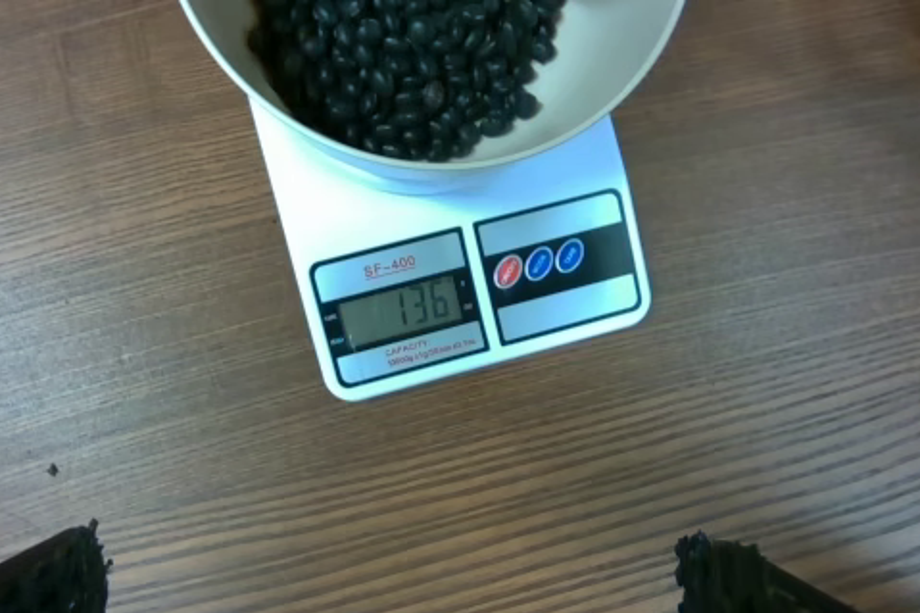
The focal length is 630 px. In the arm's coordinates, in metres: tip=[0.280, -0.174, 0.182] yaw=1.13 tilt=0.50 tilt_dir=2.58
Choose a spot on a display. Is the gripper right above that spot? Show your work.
Display: at (410, 308)
Going straight down, the gripper lands at: (379, 436)
Offset right in the picture ≈ 0.012 m
Offset up in the picture ≈ 0.057 m
Picture right, in the arm's axes = (cos(yaw), sin(yaw)) = (cos(1.13), sin(1.13)) = (0.427, 0.904)
Picture up, in the arm's axes = (-sin(yaw), cos(yaw)) = (-0.904, 0.427)
Move = offset right × picture right + offset up × picture up = 0.012 × (0.427, 0.904) + 0.057 × (-0.904, 0.427) = (-0.046, 0.035) m
Target = tip + move = (0.280, -0.174) + (-0.046, 0.035) = (0.234, -0.139) m
Length of the move = √((-0.046)² + 0.035²) = 0.058 m
Lined up (within 0.02 m)? 0.058 ≥ 0.02, so no
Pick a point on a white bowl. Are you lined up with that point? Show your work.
White bowl: at (613, 31)
Going straight down, the gripper lands at: (379, 436)
Offset right in the picture ≈ 0.080 m
Offset up in the picture ≈ 0.153 m
Picture right, in the arm's axes = (cos(yaw), sin(yaw)) = (cos(1.13), sin(1.13)) = (0.427, 0.904)
Picture up, in the arm's axes = (-sin(yaw), cos(yaw)) = (-0.904, 0.427)
Move = offset right × picture right + offset up × picture up = 0.080 × (0.427, 0.904) + 0.153 × (-0.904, 0.427) = (-0.104, 0.138) m
Target = tip + move = (0.280, -0.174) + (-0.104, 0.138) = (0.176, -0.036) m
Length of the move = √((-0.104)² + 0.138²) = 0.173 m
Lined up (within 0.02 m)? 0.173 ≥ 0.02, so no
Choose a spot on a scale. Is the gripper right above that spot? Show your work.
Scale: at (460, 277)
Going straight down, the gripper lands at: (379, 436)
Offset right in the picture ≈ 0.033 m
Offset up in the picture ≈ 0.071 m
Picture right, in the arm's axes = (cos(yaw), sin(yaw)) = (cos(1.13), sin(1.13)) = (0.427, 0.904)
Picture up, in the arm's axes = (-sin(yaw), cos(yaw)) = (-0.904, 0.427)
Move = offset right × picture right + offset up × picture up = 0.033 × (0.427, 0.904) + 0.071 × (-0.904, 0.427) = (-0.050, 0.060) m
Target = tip + move = (0.280, -0.174) + (-0.050, 0.060) = (0.230, -0.114) m
Length of the move = √((-0.050)² + 0.060²) = 0.078 m
Lined up (within 0.02 m)? 0.078 ≥ 0.02, so no
